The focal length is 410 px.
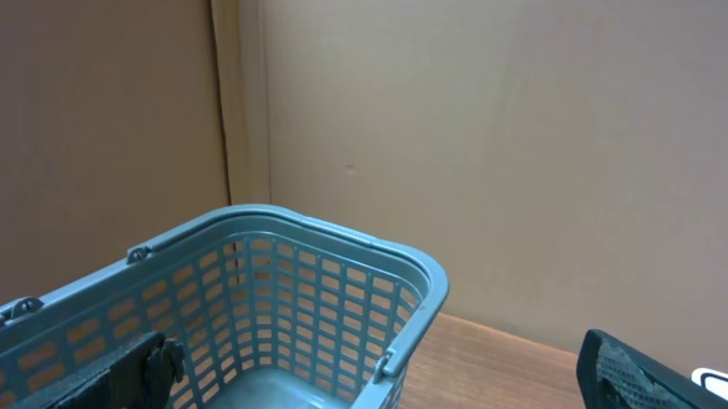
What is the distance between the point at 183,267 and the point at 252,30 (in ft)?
1.511

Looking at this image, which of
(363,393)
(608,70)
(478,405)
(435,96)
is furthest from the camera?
(435,96)

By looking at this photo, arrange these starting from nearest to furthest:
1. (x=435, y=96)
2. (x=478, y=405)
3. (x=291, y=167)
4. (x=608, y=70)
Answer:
(x=608, y=70) → (x=478, y=405) → (x=435, y=96) → (x=291, y=167)

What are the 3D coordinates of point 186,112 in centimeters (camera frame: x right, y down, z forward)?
(-28.7, -14.8, 66.2)

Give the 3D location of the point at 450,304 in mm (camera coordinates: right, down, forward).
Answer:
(170, 196, 784)

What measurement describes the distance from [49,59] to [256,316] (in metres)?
0.398

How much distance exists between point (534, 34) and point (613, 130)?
176mm

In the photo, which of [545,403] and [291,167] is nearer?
[545,403]

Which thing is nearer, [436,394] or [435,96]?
[436,394]

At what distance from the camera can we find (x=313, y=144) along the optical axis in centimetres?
78.5

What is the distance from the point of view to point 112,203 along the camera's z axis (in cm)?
58.2

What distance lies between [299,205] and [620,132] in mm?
588

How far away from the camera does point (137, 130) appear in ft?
1.941

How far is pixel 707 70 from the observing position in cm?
49.0

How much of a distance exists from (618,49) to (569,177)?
187mm

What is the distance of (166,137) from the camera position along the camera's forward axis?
0.639 m

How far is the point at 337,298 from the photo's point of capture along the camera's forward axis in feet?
1.702

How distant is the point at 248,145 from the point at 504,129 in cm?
47.7

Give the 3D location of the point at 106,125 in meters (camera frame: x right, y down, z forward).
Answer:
(-0.345, -0.106, 0.550)

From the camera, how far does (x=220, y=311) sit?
52.6 centimetres

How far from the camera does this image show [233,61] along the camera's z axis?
71.9cm

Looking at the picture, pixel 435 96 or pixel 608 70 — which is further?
pixel 435 96

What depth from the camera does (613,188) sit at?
585 millimetres
